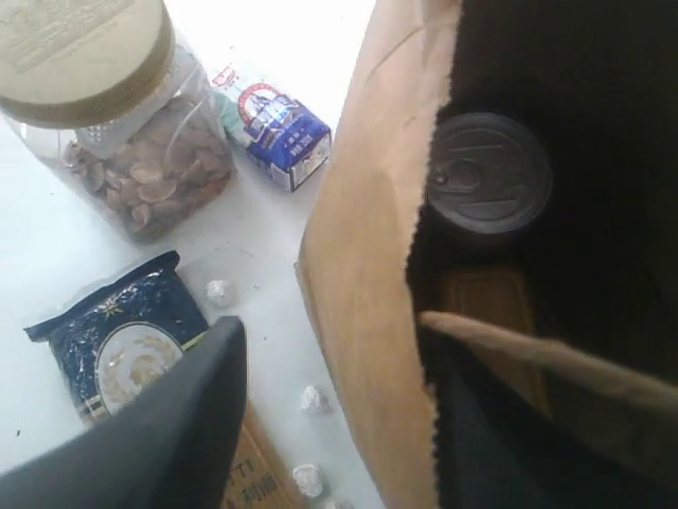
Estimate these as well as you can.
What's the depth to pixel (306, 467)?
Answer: About 31.4 centimetres
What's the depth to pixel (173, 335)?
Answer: About 32.4 centimetres
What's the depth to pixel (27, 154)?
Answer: About 40.4 centimetres
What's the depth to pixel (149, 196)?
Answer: About 33.5 centimetres
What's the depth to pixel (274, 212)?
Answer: About 38.6 centimetres
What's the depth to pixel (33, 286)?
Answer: About 36.0 centimetres
